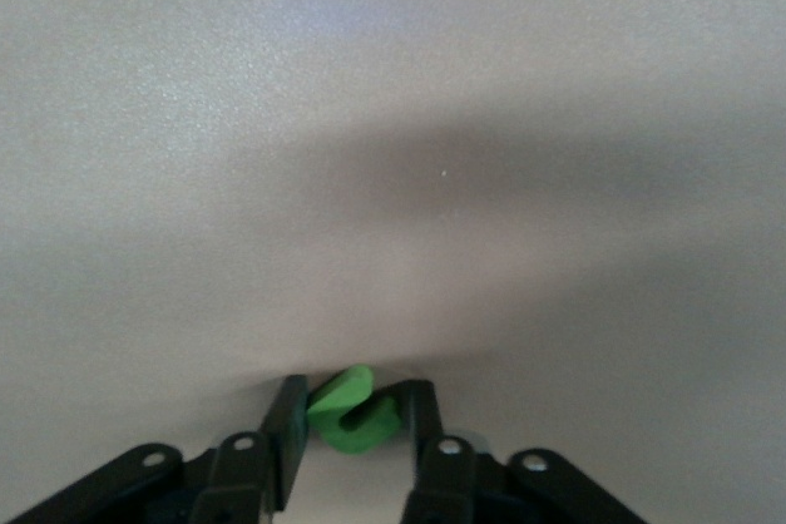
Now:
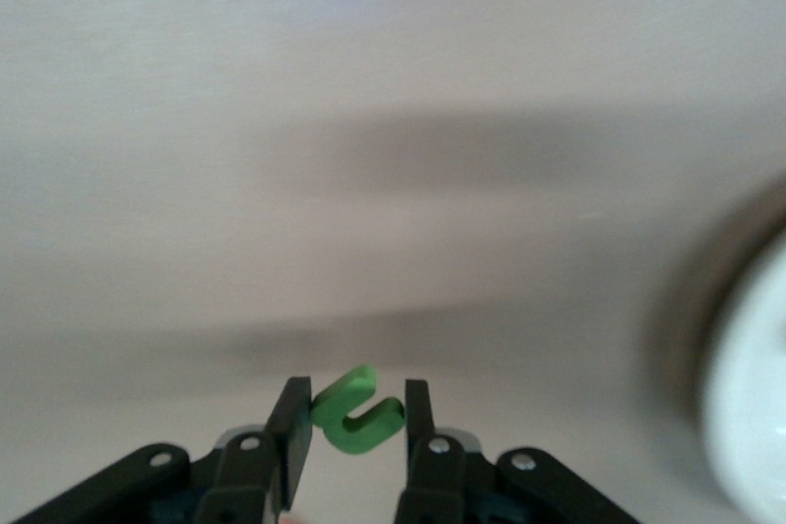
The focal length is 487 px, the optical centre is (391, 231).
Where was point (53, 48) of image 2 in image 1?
[79, 22]
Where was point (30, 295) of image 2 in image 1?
[82, 355]
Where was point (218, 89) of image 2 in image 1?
[294, 41]
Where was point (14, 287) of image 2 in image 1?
[62, 348]
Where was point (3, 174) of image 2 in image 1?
[35, 201]
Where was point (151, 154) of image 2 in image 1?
[214, 145]
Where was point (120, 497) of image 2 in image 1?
on the gripper
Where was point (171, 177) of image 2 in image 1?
[243, 172]
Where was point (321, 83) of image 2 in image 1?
[433, 8]
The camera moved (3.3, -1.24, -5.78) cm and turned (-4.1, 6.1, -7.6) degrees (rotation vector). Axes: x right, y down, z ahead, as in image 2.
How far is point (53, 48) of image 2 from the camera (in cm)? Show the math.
Match in image 1: (79, 22)
Lens distortion: small
Corrected for the turn = (79, 22) rotated by (4.1, -6.1, 7.6) degrees = (23, -88)
Parallax in y = -88 − 48 = -136 px
Pixels from centre = -88 − 231 = -319 px
Depth = (focal length × move down − pixels from centre × move ahead) ÷ parallax = (487 × (-1.24) − (-319) × (-5.78)) ÷ (-136) = (-603.88 − 1843.82) ÷ (-136) = -2447.7 ÷ (-136) = 18.0 cm
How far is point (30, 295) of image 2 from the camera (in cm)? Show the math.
Match in image 1: (82, 355)
Lens distortion: small
Corrected for the turn = (82, 355) rotated by (4.1, -6.1, 7.6) degrees = (-4, 279)
Parallax in x = -4 − 30 = -34 px
Pixels from centre = -4 − 391 = -395 px
Depth = (focal length × move right − pixels from centre × move ahead) ÷ parallax = (487 × 3.3 − (-395) × (-5.78)) ÷ (-34) = (1607.1 − 2283.1) ÷ (-34) = -676 ÷ (-34) = 19.9 cm
